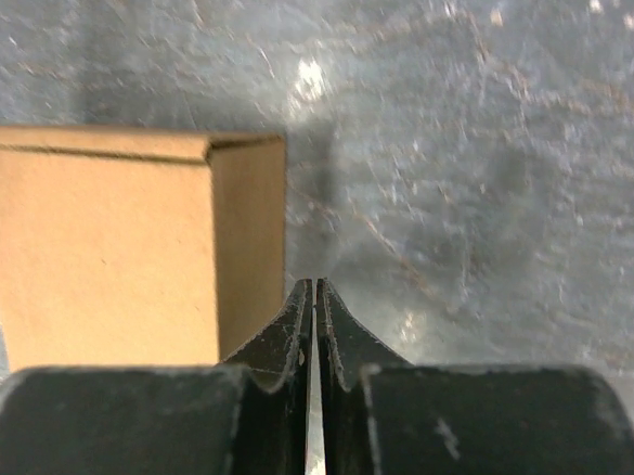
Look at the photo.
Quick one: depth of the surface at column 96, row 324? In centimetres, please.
13.9 centimetres.
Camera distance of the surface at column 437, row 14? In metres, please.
0.130 metres.
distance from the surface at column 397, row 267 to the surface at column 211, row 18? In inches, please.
4.4 inches.
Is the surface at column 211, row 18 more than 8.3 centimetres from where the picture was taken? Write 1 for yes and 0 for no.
1
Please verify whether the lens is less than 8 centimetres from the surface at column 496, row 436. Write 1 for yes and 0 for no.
1
